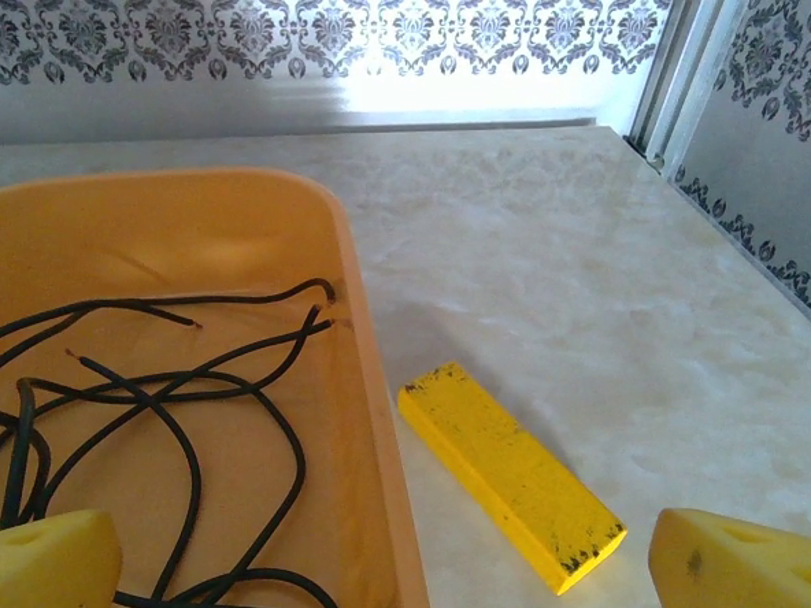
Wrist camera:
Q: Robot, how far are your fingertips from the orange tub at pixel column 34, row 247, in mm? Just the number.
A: 210
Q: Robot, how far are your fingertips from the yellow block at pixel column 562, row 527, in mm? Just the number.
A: 100
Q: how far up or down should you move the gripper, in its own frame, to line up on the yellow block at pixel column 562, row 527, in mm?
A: 58 down
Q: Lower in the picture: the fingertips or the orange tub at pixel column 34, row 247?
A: the fingertips
